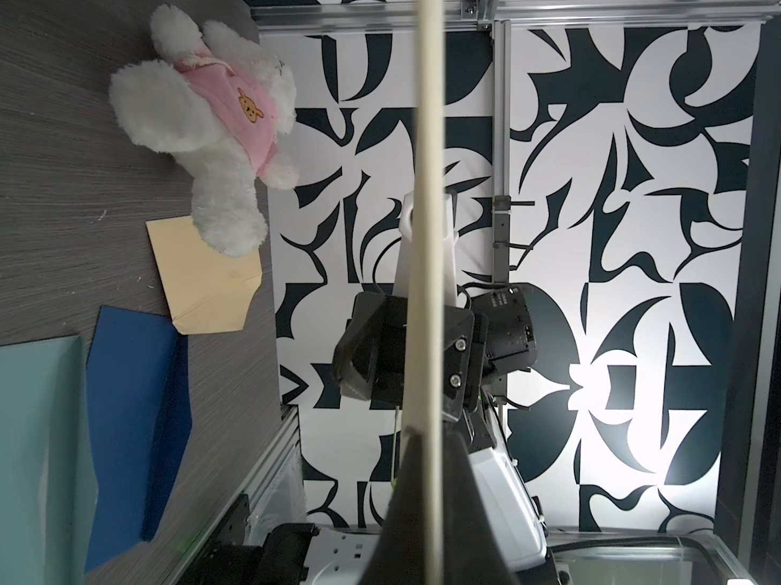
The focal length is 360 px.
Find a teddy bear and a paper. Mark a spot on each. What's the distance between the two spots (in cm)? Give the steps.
Teddy bear: at (204, 104), depth ≈ 36.6 cm
Paper: at (136, 370), depth ≈ 37.8 cm
Difference in the image plane ≈ 27.2 cm
Depth difference = 37.8 - 36.6 = 1.2 cm
Total distance = √(difference in the image plane² + depth difference²) = √(27.2² + 1.2²) = 27.2 cm
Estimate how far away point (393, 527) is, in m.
0.064
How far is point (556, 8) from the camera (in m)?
0.648
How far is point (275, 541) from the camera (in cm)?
46.6
